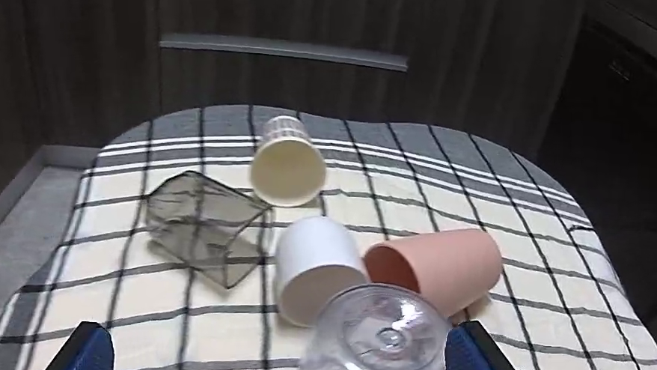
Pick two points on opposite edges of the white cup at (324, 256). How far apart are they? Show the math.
True size ≈ 7.2 cm
Endpoints: (276, 295), (351, 235)
Size in pixels = √((351 − 276)² + (295 − 235)²) = 96 px
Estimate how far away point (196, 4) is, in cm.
98.4
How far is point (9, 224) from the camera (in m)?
1.096
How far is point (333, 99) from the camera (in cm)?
110.7
